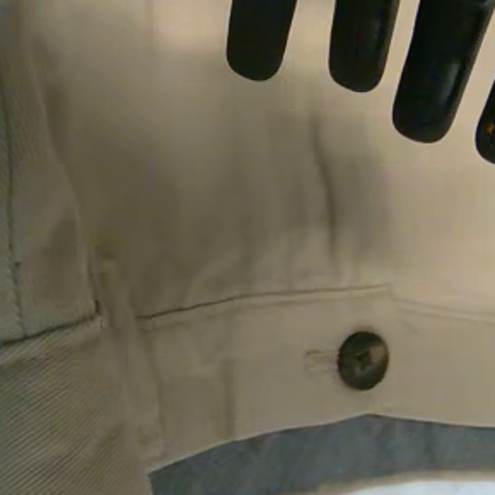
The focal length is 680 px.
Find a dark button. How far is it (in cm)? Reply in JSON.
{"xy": [364, 352], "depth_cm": 20.1}
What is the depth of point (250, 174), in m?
0.205
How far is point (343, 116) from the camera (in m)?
0.231
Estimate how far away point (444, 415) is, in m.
0.218
